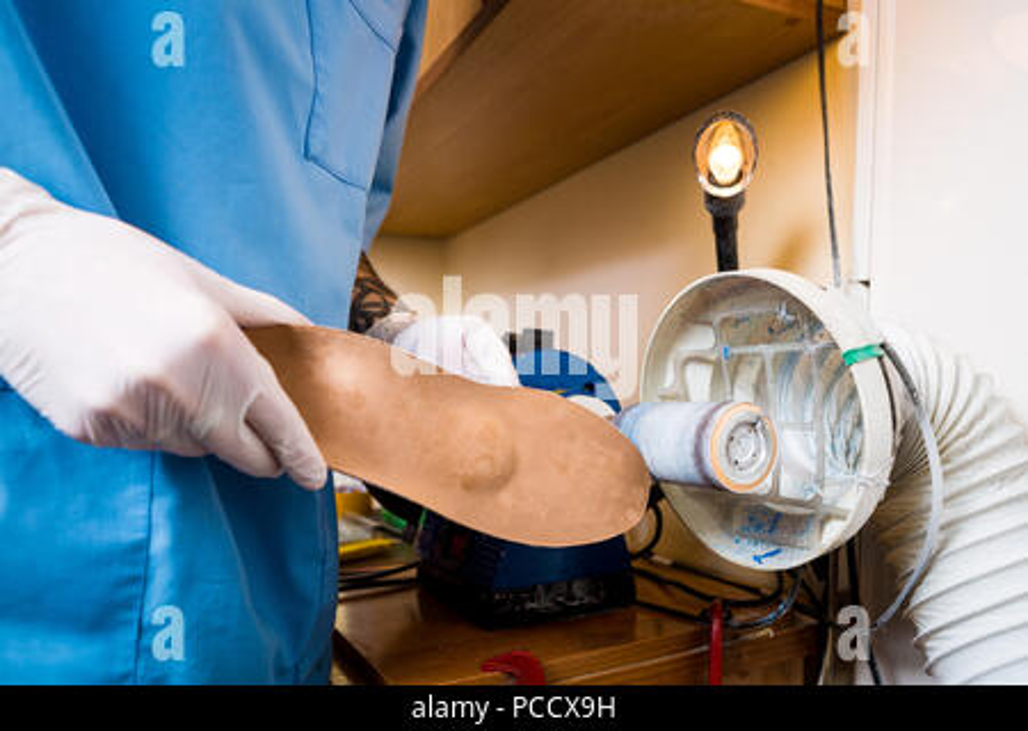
Q1. How far does pixel column 816, row 23 sit from the white latex glove @ column 451, row 346?
A1. 446 mm

Q2. Please estimate how far the sanding drum @ column 704, row 444 lies from the beige orthopedic insole @ column 462, row 439.
A2. 147 mm

Q3. how far away is pixel column 919, row 193 from the camera in this shot
A3. 558 mm

Q4. How far into the scene is the white machine housing @ column 798, row 400, counting from the camera?
A4. 535 mm

Q5. how far pixel column 122, row 467 from pixel column 919, row 193
A5. 582 mm

